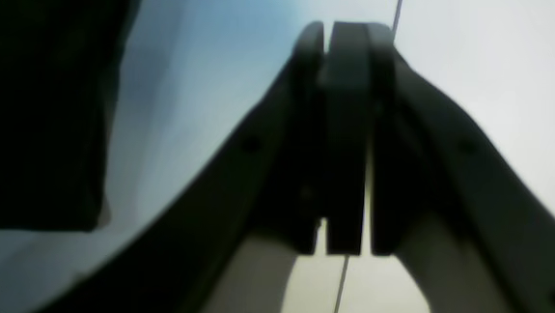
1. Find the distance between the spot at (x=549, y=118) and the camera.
The z-distance from the camera to the spot at (x=549, y=118) is 0.196 m.
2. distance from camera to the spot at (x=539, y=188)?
By my estimate, the spot at (x=539, y=188) is 0.203 m from the camera.
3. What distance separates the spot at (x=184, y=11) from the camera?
Seen from the camera, the spot at (x=184, y=11) lies at a depth of 0.200 m.
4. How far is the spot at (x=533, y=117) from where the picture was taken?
The estimated depth of the spot at (x=533, y=117) from the camera is 0.197 m.
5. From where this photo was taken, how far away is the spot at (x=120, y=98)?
By my estimate, the spot at (x=120, y=98) is 0.210 m from the camera.
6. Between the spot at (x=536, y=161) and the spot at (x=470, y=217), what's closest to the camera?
Between the spot at (x=536, y=161) and the spot at (x=470, y=217), the one that comes first in depth is the spot at (x=470, y=217).
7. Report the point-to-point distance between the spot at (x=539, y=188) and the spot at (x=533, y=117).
As the crow flies, the spot at (x=539, y=188) to the spot at (x=533, y=117) is 0.030 m.
